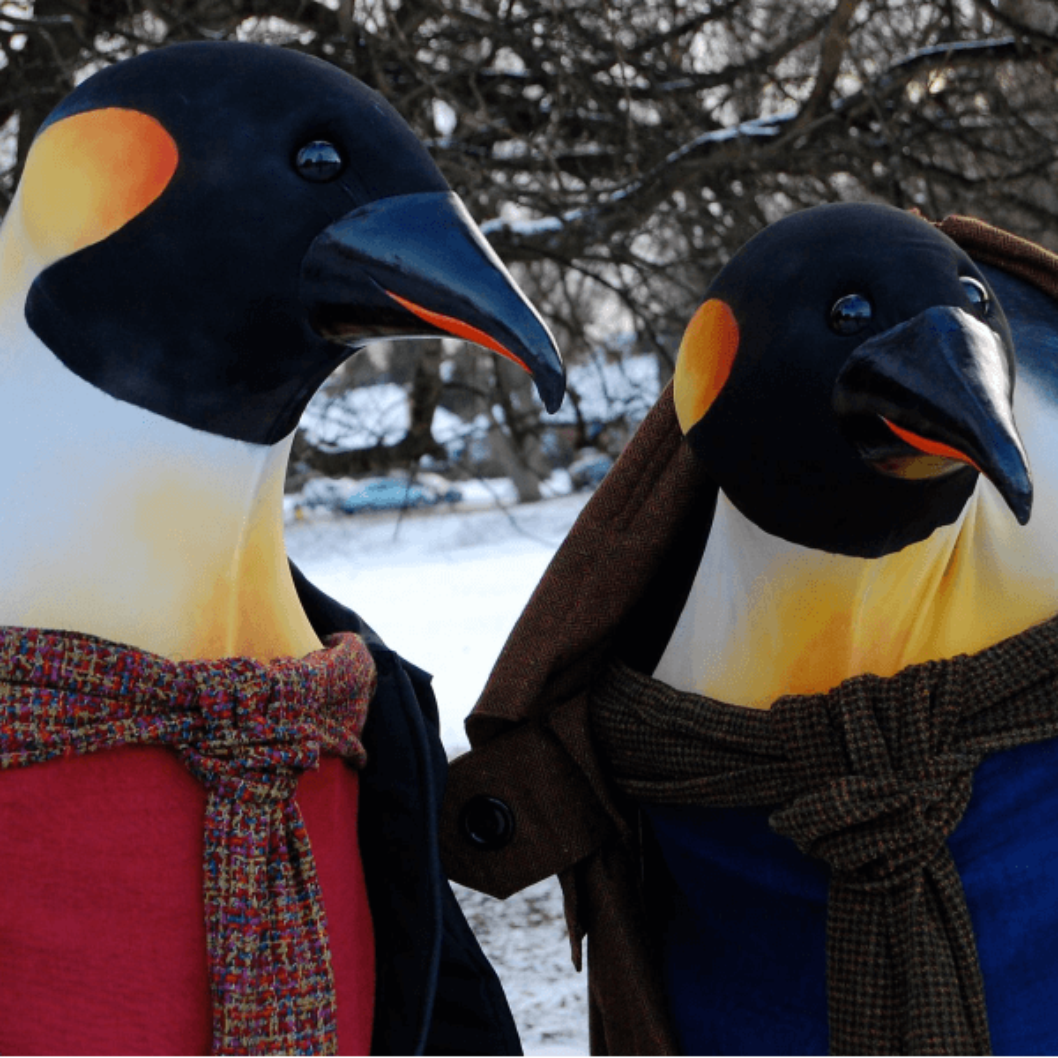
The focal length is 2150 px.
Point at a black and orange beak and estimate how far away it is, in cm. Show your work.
Position in the image: (422, 284)
Edge pixels: (312, 242), (552, 337)
Apparent size = sqrt((552 - 312)**2 + (337 - 242)**2) = 258 px
Physical size ~ 20.2 cm
Distance = focal length * physical size / apparent size = 2150 * 20.2 / 258 = 168.3 cm
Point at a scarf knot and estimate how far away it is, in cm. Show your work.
Position in the image: (875, 774)
Edge pixels: (843, 884), (905, 670)
Apparent size = sqrt((905 - 843)**2 + (884 - 670)**2) = 223 px
Physical size ~ 19.4 cm
Distance = focal length * physical size / apparent size = 2150 * 19.4 / 223 = 187.0 cm
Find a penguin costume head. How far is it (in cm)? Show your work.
Position in the image: (251, 238)
Edge pixels: (18, 196), (542, 323)
Apparent size = sqrt((542 - 18)**2 + (323 - 196)**2) = 539 px
Physical size ~ 42.5 cm
Distance = focal length * physical size / apparent size = 2150 * 42.5 / 539 = 169.5 cm
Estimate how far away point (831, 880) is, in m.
1.91
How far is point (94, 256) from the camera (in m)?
1.68
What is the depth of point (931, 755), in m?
1.88
